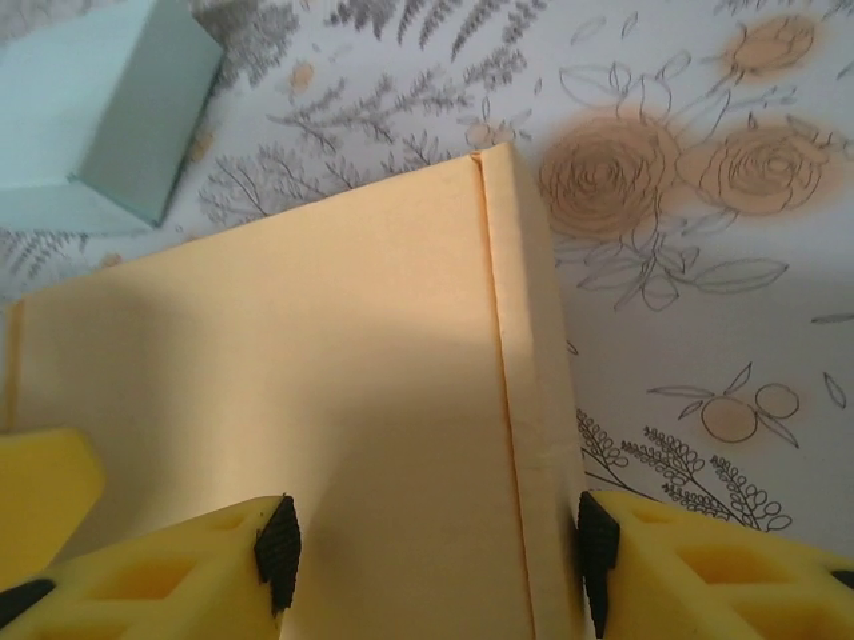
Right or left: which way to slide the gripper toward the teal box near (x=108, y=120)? Left.
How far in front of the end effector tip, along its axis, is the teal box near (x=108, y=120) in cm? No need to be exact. About 17 cm.
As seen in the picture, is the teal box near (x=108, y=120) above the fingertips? Yes.
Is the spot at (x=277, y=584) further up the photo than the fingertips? No.
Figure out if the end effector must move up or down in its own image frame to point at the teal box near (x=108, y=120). Up.
